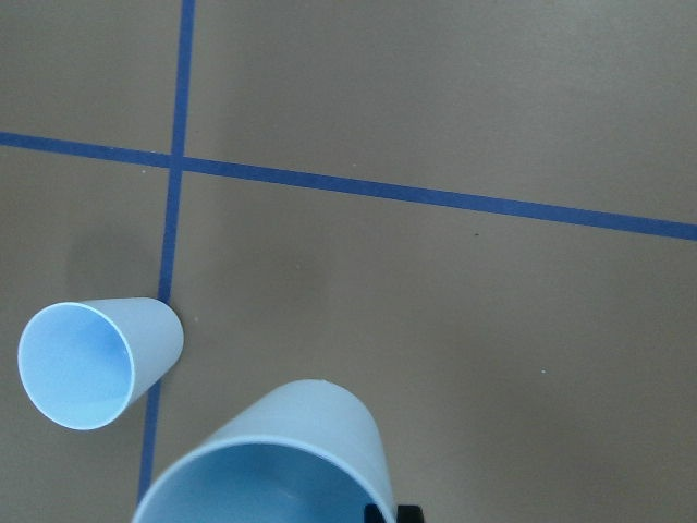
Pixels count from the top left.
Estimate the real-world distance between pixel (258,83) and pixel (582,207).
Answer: around 9.0 inches
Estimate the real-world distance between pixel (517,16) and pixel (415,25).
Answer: around 2.5 inches
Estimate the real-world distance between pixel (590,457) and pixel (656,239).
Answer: around 5.9 inches
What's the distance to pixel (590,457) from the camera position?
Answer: around 13.1 inches
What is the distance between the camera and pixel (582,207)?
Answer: around 12.6 inches
